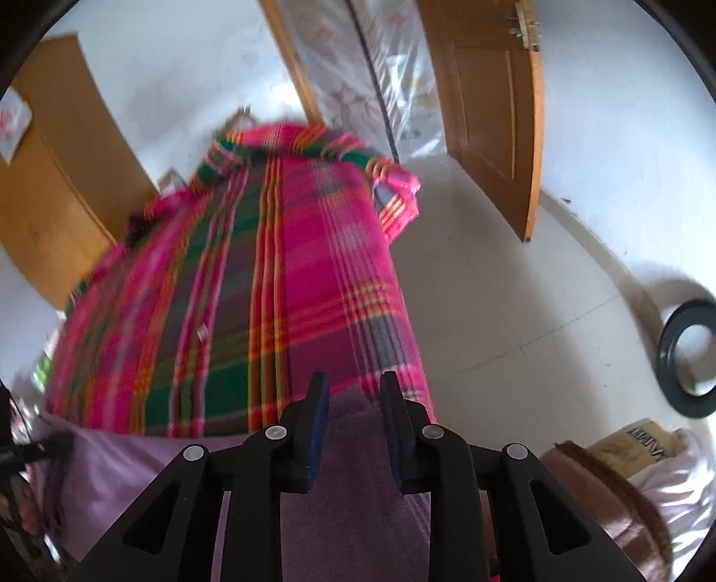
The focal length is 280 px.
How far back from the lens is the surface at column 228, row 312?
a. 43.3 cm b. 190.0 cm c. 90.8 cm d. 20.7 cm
d.
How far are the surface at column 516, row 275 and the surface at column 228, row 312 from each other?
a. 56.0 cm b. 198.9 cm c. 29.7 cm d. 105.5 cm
d.
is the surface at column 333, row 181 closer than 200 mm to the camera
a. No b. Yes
a.
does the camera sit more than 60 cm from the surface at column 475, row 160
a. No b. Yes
b.
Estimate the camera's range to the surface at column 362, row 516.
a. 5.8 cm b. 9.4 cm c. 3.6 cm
b.
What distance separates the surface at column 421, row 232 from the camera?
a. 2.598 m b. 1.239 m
b.
